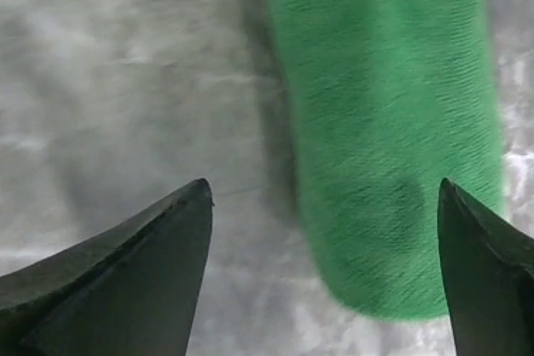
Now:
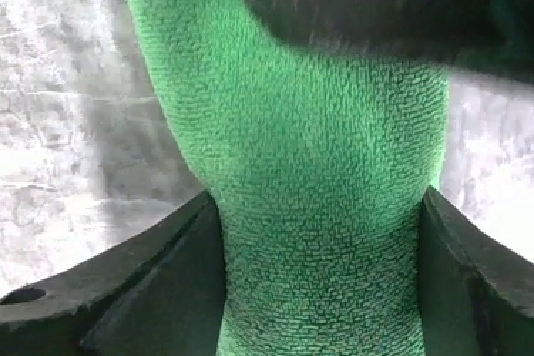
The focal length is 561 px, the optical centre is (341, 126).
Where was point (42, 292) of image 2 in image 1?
on the gripper
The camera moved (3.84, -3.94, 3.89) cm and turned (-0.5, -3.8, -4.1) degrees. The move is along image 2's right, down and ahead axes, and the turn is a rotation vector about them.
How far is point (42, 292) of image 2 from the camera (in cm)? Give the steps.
Same point in image 1: it moves with the camera, so can't triangulate
Depth by eye ≈ 7.7 cm
